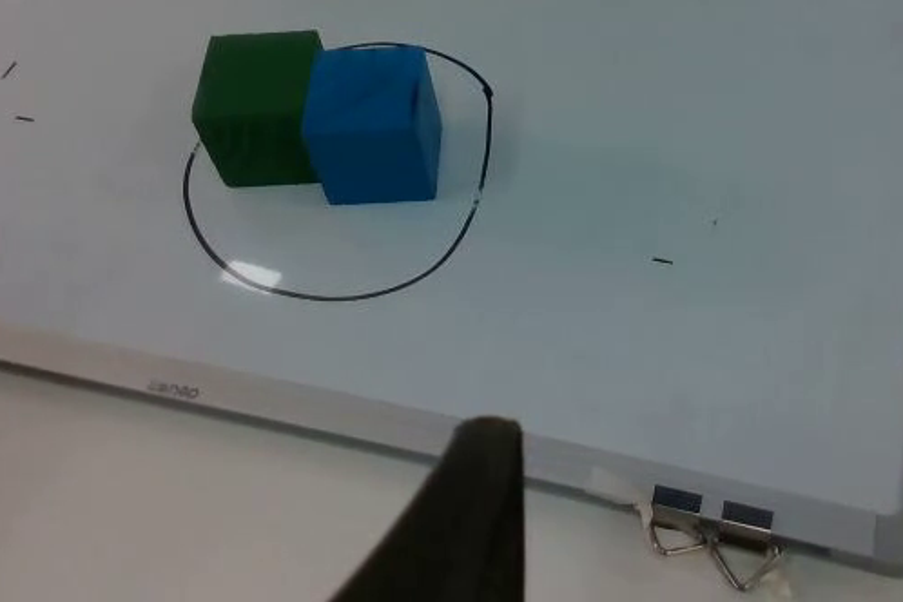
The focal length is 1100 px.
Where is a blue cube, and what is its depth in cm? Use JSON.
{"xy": [372, 122], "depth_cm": 44.8}
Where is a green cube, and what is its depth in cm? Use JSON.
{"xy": [254, 75], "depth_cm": 47.3}
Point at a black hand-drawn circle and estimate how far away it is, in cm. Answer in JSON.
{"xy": [488, 95], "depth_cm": 53.0}
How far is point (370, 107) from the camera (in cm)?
45.4
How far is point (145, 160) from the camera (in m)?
0.517
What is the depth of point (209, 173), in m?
0.509
